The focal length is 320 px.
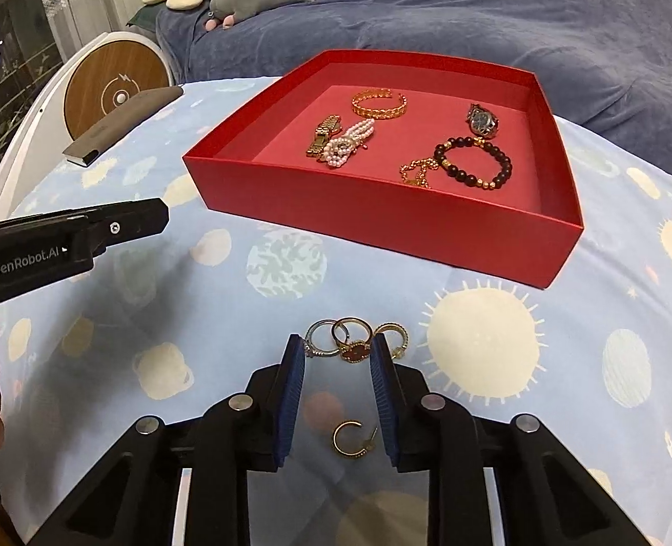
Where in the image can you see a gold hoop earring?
(353, 440)

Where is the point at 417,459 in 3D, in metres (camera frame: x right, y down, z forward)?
(0.020, 0.045, 0.065)

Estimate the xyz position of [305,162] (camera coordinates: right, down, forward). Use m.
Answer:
(-0.024, -0.089, 0.242)

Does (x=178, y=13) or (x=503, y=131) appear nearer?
(x=503, y=131)

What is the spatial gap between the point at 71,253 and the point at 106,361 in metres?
0.12

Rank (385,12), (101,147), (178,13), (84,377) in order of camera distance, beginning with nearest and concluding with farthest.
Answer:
1. (84,377)
2. (101,147)
3. (385,12)
4. (178,13)

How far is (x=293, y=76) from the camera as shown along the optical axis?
0.27 m

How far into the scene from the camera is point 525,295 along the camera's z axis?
5.90 inches

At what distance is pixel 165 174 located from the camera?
267mm

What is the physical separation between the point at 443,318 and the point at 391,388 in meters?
0.08

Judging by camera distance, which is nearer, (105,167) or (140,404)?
(140,404)

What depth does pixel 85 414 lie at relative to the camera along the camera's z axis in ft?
0.44

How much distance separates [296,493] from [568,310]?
0.17m

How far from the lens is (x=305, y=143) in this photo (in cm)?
26.0

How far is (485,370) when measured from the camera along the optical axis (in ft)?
0.43

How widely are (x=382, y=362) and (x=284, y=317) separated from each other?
7.6cm

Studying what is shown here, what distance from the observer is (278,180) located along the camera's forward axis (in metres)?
0.17

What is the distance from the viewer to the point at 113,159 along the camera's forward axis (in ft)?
1.06
